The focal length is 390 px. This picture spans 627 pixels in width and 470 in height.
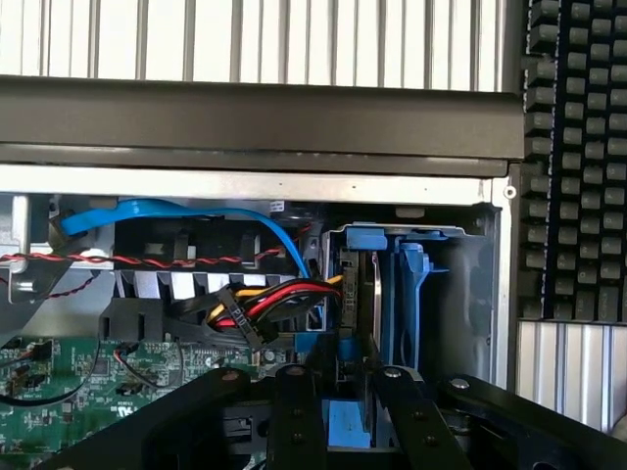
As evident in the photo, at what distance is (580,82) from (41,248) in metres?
0.371

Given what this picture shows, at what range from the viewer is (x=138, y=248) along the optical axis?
8.57 inches

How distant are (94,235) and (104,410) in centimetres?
16.7

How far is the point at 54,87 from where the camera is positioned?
0.152 m

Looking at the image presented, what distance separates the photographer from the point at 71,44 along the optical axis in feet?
1.054

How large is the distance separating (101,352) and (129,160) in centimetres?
21.5

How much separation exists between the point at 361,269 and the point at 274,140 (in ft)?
0.217

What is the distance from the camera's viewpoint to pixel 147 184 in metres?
0.149

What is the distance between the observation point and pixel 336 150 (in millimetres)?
149

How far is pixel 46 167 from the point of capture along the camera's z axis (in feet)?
0.488

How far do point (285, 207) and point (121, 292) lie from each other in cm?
11.8

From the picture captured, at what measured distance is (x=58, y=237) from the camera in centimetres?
17.7

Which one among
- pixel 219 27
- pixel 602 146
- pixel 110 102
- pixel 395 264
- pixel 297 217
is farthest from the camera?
pixel 219 27

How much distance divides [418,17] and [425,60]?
0.124 ft

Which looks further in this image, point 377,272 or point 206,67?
point 206,67

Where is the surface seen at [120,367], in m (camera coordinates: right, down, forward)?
(-0.151, 0.101, 0.300)

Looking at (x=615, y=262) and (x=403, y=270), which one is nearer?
(x=403, y=270)

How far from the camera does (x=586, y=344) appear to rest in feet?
1.079

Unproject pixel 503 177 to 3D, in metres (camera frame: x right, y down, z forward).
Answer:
(0.075, -0.024, 0.151)

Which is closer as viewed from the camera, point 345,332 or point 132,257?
point 345,332

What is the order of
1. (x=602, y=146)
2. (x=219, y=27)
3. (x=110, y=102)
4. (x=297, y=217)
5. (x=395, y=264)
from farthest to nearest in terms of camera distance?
(x=219, y=27) > (x=602, y=146) > (x=395, y=264) > (x=297, y=217) > (x=110, y=102)

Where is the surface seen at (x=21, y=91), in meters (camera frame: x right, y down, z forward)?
(-0.115, -0.058, 0.150)

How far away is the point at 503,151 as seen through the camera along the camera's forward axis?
0.150m
